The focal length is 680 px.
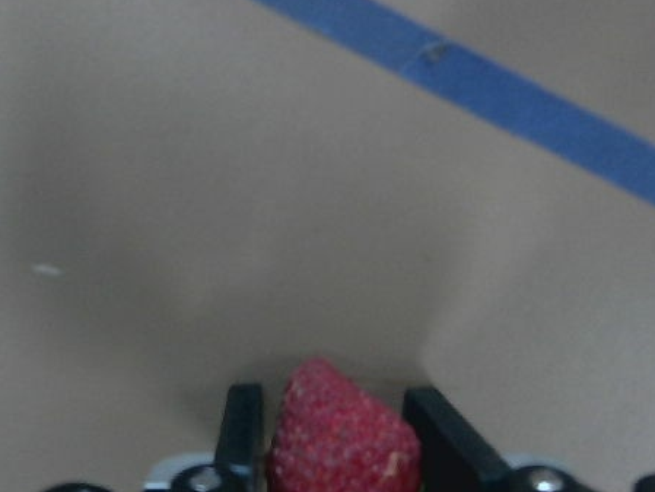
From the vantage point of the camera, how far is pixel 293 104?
14.2cm

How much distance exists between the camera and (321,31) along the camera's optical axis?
138mm

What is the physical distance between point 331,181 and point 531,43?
0.157ft

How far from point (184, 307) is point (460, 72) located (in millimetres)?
78

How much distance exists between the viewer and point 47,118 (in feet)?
0.469

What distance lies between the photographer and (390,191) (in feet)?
0.481

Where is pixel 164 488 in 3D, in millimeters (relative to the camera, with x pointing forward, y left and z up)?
(111, 27, -40)

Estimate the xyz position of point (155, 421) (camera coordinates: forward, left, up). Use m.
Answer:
(0.162, 0.042, -0.043)

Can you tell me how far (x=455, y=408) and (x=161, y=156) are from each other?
88 mm

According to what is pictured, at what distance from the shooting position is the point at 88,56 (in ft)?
0.457

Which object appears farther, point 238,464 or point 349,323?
point 349,323

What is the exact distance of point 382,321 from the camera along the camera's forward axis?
0.155m

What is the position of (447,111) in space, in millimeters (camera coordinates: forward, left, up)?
(142, -24, 27)

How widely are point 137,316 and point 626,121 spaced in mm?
113

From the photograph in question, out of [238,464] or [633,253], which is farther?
[633,253]

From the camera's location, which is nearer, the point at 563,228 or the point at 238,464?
the point at 238,464

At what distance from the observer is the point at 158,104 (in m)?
0.142

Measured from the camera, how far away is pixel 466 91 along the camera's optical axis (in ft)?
0.462

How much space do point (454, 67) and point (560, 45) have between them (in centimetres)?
2.1

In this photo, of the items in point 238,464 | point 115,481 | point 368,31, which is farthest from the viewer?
point 115,481

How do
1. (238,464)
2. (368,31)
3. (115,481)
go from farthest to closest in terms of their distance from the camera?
1. (115,481)
2. (368,31)
3. (238,464)

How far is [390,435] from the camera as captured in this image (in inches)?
5.14

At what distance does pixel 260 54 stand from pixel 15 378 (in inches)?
3.79
